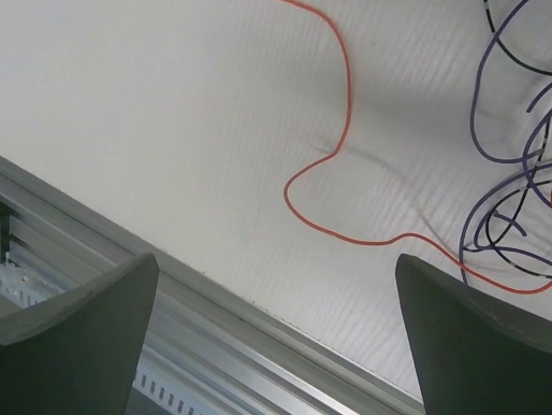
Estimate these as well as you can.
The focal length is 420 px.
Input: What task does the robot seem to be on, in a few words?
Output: Probably picking up or sorting wires
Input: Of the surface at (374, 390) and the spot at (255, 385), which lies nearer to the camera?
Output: The surface at (374, 390), I think.
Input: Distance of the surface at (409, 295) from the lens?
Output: Roughly 5.4 in from the viewpoint.
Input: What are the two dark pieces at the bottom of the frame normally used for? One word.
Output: Gripping
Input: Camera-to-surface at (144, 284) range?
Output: It's about 5.3 in away.
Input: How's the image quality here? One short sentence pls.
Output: The lighting is soft and the picture is clear enough to make out the main items.
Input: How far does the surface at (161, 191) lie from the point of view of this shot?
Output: Roughly 12.4 in.
